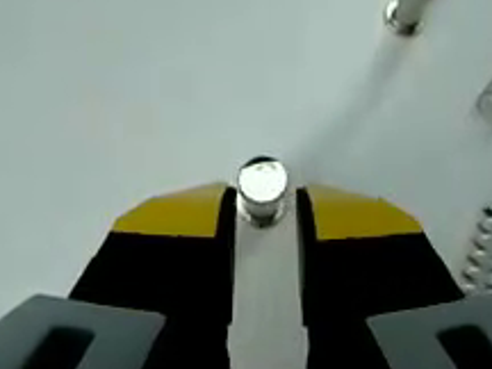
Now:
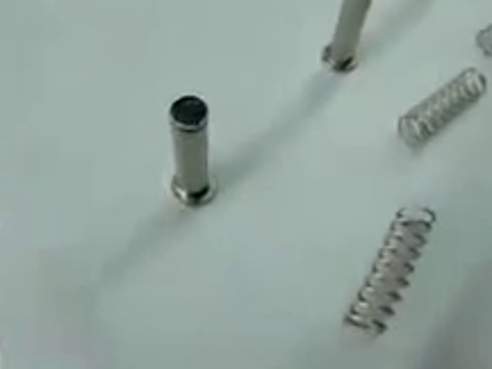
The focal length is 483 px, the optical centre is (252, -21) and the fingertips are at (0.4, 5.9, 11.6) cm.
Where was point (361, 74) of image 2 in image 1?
[428, 35]
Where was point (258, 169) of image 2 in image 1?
[330, 171]
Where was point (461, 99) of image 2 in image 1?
out of view
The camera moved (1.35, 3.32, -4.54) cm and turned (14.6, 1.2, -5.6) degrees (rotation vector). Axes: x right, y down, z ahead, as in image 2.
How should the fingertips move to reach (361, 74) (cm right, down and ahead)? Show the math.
Match in image 1: (428, 35)
Lens distortion: small
Without the rotation = (428, 35) rotated by (-14.6, -1.2, 5.6) degrees = (416, 183)
Parallax in y = 183 − 74 = 109 px
Pixels from centre = 183 − (-21) = 204 px
Depth = (focal length × move down − pixels from centre × move ahead) / parallax = (483 × 3.32 − 204 × (-4.54)) / 109 = (1603.56 − (-926.16)) / 109 = 2529.72 / 109 = 23.2 cm
Right of the camera ≈ 5.4 cm
Down from the camera ≈ 4.7 cm
Offset = (right, down, depth) − fingertips = (5.4, 4.7, 23.2) − (0.4, 5.9, 11.6) = (5.0, -1.2, 11.6) cm
Between the fingers? no
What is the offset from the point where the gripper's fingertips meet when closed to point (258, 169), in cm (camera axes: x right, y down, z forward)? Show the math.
Match in image 1: (330, 171)
Lens distortion: large, but it has little effect on this depth
Without the rotation = (330, 171) rotated by (-14.6, -1.2, 5.6) degrees = (302, 340)
Parallax in y = 340 − 169 = 171 px
Pixels from centre = 340 − (-21) = 361 px
Depth = (focal length × move down − pixels from centre × move ahead) / parallax = (483 × 3.32 − 361 × (-4.54)) / 171 = (1603.56 − (-1638.94)) / 171 = 3242.5 / 171 = 19.0 cm
Right of the camera ≈ 0.3 cm
Down from the camera ≈ 7.9 cm
Offset = (right, down, depth) − fingertips = (0.3, 7.9, 19.0) − (0.4, 5.9, 11.6) = (-0.1, 2.0, 7.4) cm
Between the fingers? no
